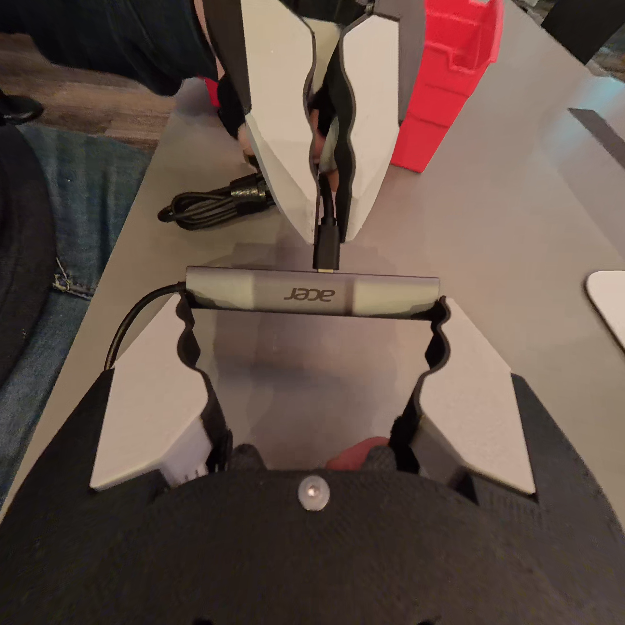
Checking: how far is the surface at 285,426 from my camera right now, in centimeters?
16.2 centimeters.
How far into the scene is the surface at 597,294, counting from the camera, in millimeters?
Close to 232 millimeters.
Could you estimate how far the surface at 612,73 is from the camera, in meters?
Depth: 2.459 meters.
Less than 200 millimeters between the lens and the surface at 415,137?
no
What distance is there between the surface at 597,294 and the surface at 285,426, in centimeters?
Looks like 29.1 centimeters.
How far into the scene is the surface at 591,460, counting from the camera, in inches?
6.7 inches.
